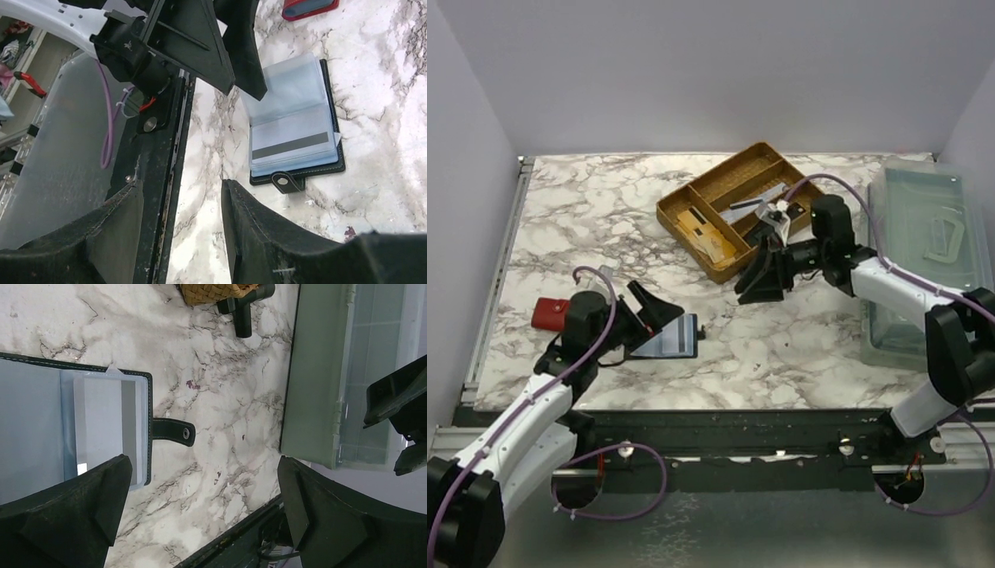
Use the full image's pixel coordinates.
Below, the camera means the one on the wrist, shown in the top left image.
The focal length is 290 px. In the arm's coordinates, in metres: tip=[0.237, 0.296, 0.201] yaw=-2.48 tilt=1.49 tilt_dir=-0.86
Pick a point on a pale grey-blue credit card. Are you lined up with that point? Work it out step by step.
Pale grey-blue credit card: at (291, 148)
Spot straight below the gripper: (295, 262)
Gap right in the image ≈ 0.024 m
Gap up in the image ≈ 0.113 m
Image right, in the arm's axes = (cos(yaw), sin(yaw)) = (cos(-2.48), sin(-2.48)) = (-0.789, -0.614)
Image up, in the arm's axes = (-sin(yaw), cos(yaw)) = (0.614, -0.789)
Move = gap right * image right + gap up * image up = 0.024 * (-0.789, -0.614) + 0.113 * (0.614, -0.789) = (0.050, -0.104) m
Target = tip + move = (0.237, 0.296) + (0.050, -0.104) = (0.287, 0.192) m
Distance to move = sqrt(0.050^2 + (-0.104)^2) = 0.115 m
Lined up (within 0.02 m)? 0.115 >= 0.02, so no
